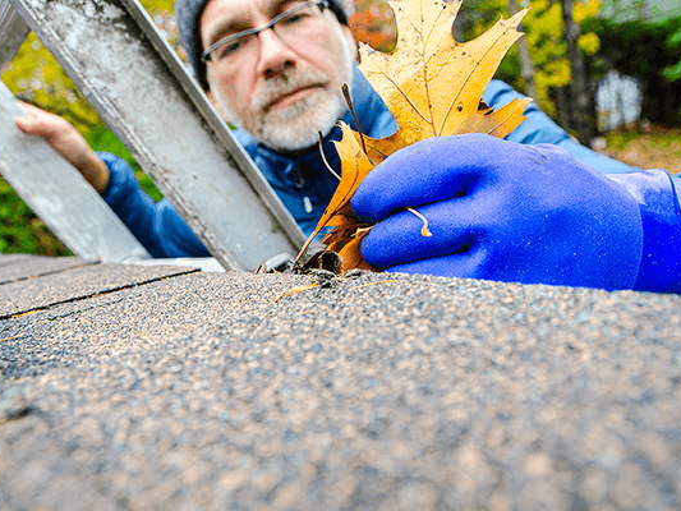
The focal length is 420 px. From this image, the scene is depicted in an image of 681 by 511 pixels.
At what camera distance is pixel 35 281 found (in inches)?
50.6

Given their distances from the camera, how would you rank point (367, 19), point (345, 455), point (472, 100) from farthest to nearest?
1. point (367, 19)
2. point (472, 100)
3. point (345, 455)

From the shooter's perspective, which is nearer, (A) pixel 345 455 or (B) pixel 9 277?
(A) pixel 345 455

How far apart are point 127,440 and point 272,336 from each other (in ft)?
0.57

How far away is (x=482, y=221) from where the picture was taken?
693 mm

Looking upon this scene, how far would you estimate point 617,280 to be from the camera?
0.75 metres

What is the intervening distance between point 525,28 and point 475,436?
31.9 feet

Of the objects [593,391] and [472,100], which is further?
[472,100]

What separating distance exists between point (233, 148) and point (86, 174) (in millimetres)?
1514

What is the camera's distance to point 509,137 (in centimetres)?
166

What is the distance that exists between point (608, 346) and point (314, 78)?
161cm

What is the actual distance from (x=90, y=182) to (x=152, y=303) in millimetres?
1911

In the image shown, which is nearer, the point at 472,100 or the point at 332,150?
the point at 472,100

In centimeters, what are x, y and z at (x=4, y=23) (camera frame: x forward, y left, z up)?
(127, 99, 69)

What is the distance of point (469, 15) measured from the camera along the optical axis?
9.44 m

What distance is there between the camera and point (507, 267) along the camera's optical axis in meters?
0.71

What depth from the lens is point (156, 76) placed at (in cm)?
102

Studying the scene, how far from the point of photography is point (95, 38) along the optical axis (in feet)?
3.10

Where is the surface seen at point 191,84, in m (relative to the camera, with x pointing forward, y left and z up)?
(1.03, 0.36, 0.41)

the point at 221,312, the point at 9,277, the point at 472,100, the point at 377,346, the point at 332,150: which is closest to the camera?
the point at 377,346

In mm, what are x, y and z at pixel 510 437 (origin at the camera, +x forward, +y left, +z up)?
(252, -102, -109)

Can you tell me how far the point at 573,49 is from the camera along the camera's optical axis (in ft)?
21.7

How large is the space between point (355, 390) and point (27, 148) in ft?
6.80
